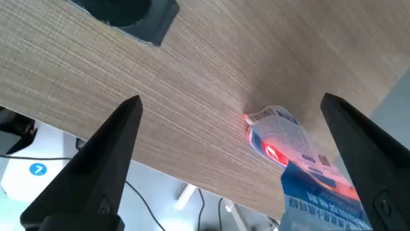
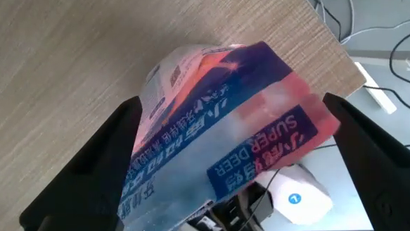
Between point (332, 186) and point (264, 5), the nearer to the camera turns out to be point (264, 5).
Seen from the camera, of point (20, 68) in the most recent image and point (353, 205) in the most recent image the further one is point (353, 205) in the most recent image.
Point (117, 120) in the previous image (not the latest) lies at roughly 10.2 cm from the camera.
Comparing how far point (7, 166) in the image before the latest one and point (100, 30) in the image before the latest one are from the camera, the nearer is point (100, 30) in the image before the latest one.
